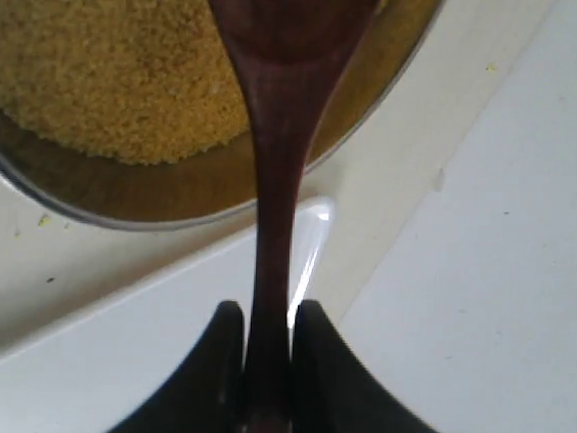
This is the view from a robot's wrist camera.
How far is point column 97, row 426 from me, looking through this camera?
Options: 862 millimetres | 541 millimetres | 339 millimetres | 1373 millimetres
339 millimetres
Estimate the camera's range to point column 302, row 47.
Options: 184 millimetres | 90 millimetres
90 millimetres
farther from camera: point column 101, row 38 or point column 27, row 318?
Options: point column 101, row 38 | point column 27, row 318
point column 27, row 318
Quick one: depth of point column 141, row 338?
Options: 68 millimetres | 32 millimetres | 143 millimetres | 301 millimetres
301 millimetres
